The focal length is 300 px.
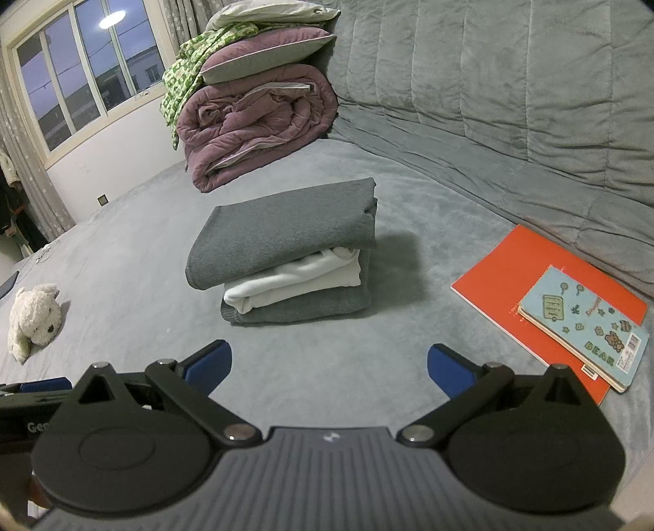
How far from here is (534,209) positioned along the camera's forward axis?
330 mm

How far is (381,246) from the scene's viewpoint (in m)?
0.42

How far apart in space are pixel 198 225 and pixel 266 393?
48.2 cm

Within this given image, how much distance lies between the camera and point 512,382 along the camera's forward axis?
0.242ft

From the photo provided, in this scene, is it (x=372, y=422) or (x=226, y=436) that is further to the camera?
(x=372, y=422)

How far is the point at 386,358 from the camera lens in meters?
0.29

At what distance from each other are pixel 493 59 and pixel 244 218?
425mm

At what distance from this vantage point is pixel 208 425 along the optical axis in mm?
56

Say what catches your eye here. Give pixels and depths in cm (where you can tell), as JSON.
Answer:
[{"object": "blue bear notebook", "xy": [585, 327], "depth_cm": 21.2}, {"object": "orange notebook", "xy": [527, 265], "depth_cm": 30.5}, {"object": "white plush dog", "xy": [35, 318]}]

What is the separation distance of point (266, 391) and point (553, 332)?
0.29 metres

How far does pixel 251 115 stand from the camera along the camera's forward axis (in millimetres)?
751

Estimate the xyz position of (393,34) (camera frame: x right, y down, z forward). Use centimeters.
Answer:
(13.0, -50.4, 49.1)

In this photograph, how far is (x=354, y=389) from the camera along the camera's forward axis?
0.27 metres

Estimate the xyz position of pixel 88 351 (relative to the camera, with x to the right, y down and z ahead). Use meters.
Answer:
(-0.439, 0.144, 0.402)

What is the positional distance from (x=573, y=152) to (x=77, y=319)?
0.93m

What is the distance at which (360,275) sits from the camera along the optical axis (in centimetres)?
32.1

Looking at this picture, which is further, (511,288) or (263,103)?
(263,103)

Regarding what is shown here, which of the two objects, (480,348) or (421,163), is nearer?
(480,348)
